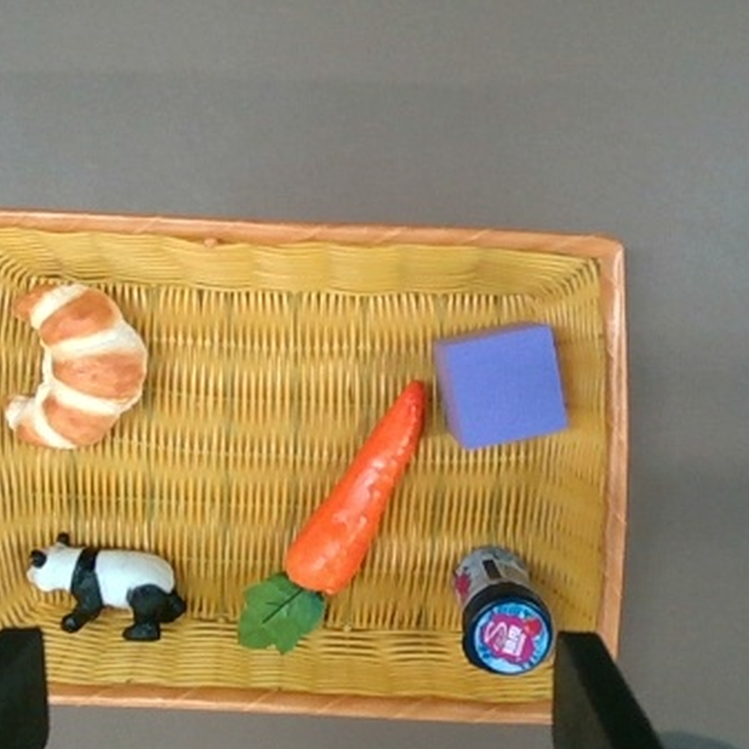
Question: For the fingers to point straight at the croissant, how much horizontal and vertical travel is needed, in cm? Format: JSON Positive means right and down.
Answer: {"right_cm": -13.9, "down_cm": -2.7}

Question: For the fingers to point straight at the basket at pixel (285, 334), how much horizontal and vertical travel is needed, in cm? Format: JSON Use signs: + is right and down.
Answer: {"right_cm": -3.3, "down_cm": -4.3}

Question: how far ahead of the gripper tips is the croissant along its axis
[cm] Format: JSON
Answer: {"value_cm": 33.0}

